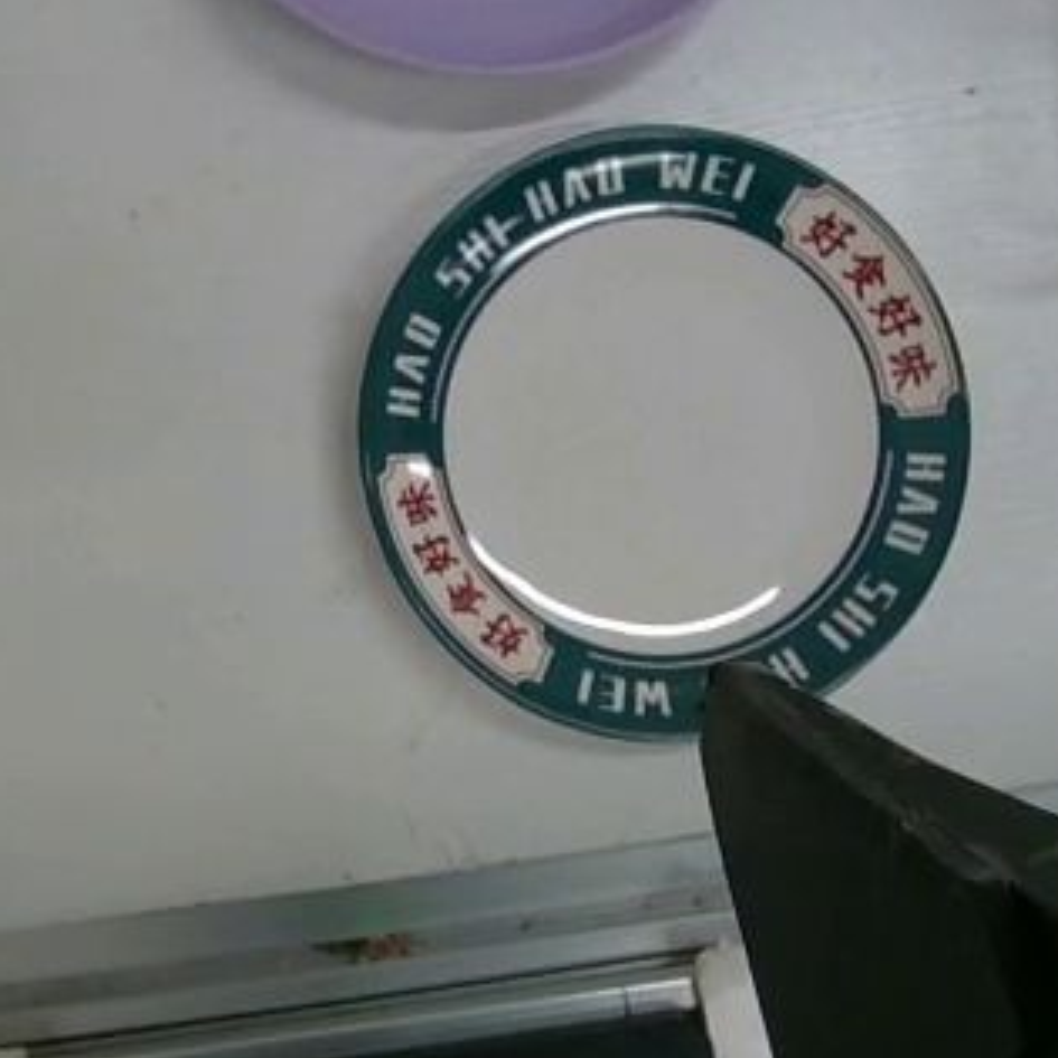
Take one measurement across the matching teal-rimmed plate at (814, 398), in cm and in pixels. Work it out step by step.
True span ≈ 18.1 cm
Opposite edges: (375, 526), (947, 330)
Span in the image = √((947 − 375)² + (526 − 330)²) = 605 px
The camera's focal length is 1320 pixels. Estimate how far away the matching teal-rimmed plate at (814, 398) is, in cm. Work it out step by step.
Distance from the camera = focal length × true span / span in the image = 1320 × 18.1 / 605 = 39.5 cm
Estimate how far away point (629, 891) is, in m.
0.399
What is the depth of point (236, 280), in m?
0.395
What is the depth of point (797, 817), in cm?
11.5
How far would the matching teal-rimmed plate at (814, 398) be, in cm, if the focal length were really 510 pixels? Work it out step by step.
Distance from the camera = focal length × true span / span in the image = 510 × 18.1 / 605 = 15.3 cm
